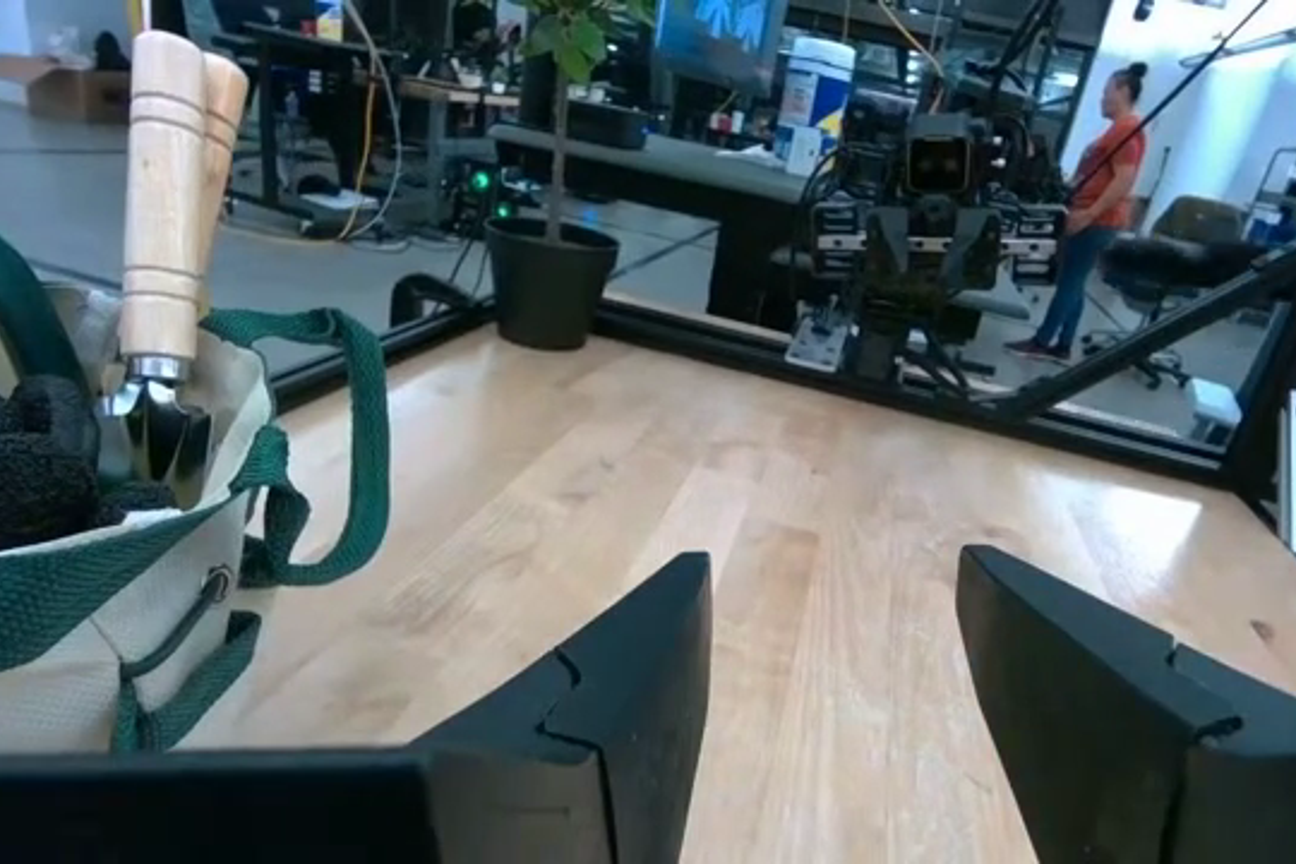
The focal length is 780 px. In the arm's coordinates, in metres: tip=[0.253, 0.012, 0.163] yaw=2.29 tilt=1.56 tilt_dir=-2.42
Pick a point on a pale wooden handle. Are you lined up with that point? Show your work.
Pale wooden handle: pixel (166, 116)
Spot straight below the gripper: below the image
Error right in the image ~ -0.185 m
Error up in the image ~ 0.134 m
Image right, in the arm's axes = (cos(yaw), sin(yaw)) = (cos(2.29), sin(2.29)) = (-0.659, 0.752)
Image up, in the arm's axes = (-sin(yaw), cos(yaw)) = (-0.752, -0.659)
Move = error right * image right + error up * image up = -0.185 * (-0.659, 0.752) + 0.134 * (-0.752, -0.659) = (0.021, -0.227) m
Target = tip + move = (0.253, 0.012) + (0.021, -0.227) = (0.274, -0.215) m
Length of the move = sqrt(0.021**2 + (-0.227)**2) = 0.228 m
Lined up (within 0.02 m)? 0.228 >= 0.02, so no
